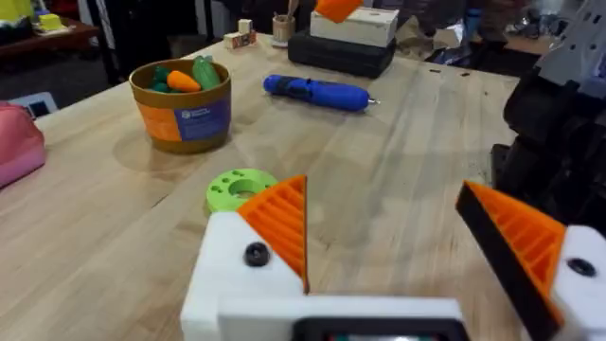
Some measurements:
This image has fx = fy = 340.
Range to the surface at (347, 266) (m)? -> I'd say 0.357 m.
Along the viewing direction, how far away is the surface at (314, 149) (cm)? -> Close to 53.5 cm.
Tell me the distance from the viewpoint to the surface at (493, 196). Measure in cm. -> The surface at (493, 196) sits about 17.6 cm away.
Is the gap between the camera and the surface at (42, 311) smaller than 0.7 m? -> Yes.
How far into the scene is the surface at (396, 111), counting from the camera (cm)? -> Looks like 65.9 cm.
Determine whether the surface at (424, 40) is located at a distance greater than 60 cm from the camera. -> Yes.
